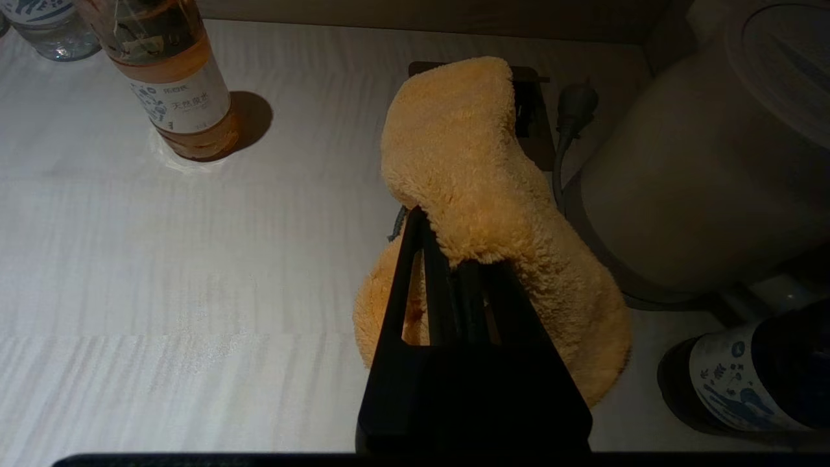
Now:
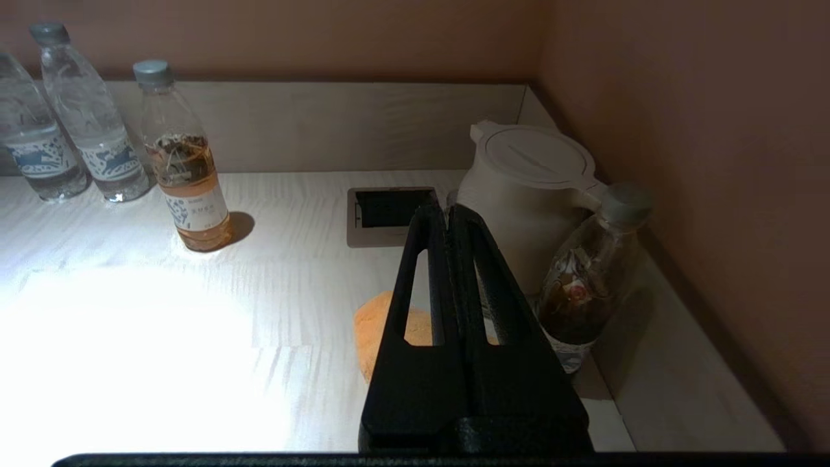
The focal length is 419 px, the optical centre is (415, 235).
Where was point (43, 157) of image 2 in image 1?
out of view
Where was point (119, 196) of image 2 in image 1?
[60, 50]
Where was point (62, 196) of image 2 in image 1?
out of view
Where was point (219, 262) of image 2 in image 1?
[224, 180]
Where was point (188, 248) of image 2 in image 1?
[175, 153]
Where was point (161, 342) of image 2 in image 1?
[150, 314]
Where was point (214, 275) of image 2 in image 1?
[218, 204]
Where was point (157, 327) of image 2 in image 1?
[142, 290]
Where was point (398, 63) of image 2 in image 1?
out of view
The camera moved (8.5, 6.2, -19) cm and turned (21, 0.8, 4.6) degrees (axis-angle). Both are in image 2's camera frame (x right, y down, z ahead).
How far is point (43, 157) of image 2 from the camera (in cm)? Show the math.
In image 1: out of view, so can't triangulate
Depth by eye ≈ 56.2 cm
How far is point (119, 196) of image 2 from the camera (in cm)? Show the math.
In image 1: (60, 50)
Lens distortion: small
Without the rotation = (60, 50) rotated by (-21, -0.8, -4.6) degrees = (70, 240)
Shift in x = 70 - 119 = -49 px
Pixels from centre = 70 - 415 = -345 px
Depth = (focal length × move right - pixels from centre × move ahead) / shift = (419 × 8.5 - (-345) × (-19)) / (-49) = (3561.5 - 6555) / (-49) = -2993.5 / (-49) = 61.1 cm
